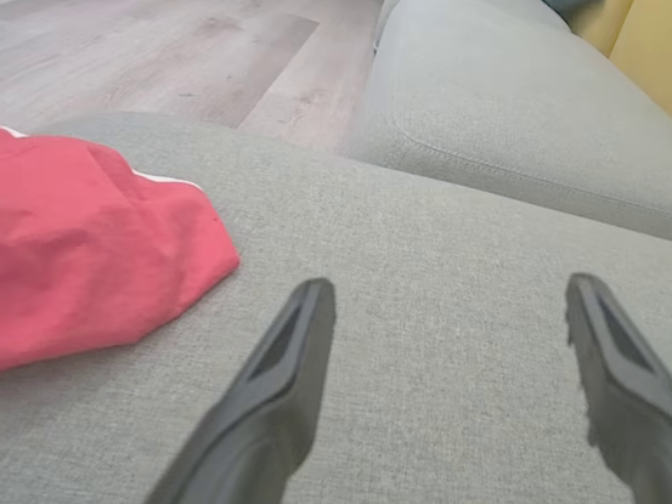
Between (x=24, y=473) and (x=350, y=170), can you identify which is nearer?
(x=24, y=473)

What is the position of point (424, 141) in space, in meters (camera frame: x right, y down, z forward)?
(0.100, -0.125, 0.660)

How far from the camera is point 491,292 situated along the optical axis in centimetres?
34.2

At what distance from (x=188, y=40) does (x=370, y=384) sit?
1.73 m

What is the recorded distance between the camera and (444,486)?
232mm

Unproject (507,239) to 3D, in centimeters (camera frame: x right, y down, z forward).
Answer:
(12.1, -0.9, 40.7)

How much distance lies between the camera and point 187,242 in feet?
1.00

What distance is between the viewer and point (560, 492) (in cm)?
23.5

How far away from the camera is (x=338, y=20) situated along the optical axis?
249.7 cm

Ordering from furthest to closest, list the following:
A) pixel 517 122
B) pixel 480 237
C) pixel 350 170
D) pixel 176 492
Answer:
pixel 517 122 > pixel 350 170 > pixel 480 237 > pixel 176 492

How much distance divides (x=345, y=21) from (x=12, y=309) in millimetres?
2510

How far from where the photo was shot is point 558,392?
0.917 ft

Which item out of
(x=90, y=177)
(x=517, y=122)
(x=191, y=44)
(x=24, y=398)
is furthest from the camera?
(x=191, y=44)

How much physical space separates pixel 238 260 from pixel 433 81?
1.783ft

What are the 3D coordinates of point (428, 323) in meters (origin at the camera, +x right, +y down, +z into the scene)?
(0.049, 0.038, 0.309)

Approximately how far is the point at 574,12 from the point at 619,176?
141.8 cm

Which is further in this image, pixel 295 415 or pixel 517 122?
pixel 517 122

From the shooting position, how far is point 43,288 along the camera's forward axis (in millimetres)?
244

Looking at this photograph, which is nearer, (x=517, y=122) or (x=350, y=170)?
(x=350, y=170)

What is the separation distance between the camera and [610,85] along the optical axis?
1.03 meters

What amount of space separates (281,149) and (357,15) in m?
2.41

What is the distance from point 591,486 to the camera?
0.24m

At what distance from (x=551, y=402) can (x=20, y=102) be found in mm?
1266
